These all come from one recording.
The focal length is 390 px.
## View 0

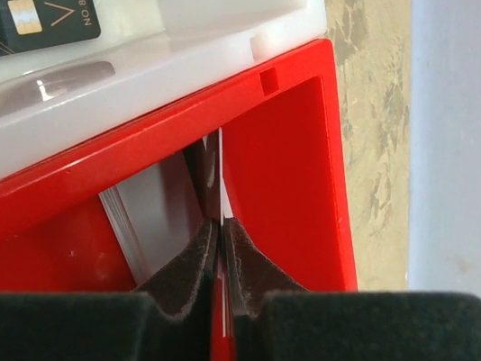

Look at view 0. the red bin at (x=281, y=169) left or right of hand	Right
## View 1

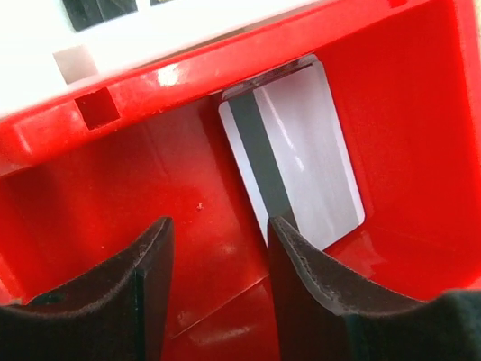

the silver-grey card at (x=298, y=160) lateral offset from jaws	4 cm right
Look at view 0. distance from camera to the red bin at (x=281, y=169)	16 cm
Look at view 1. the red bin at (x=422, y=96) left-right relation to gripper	Right
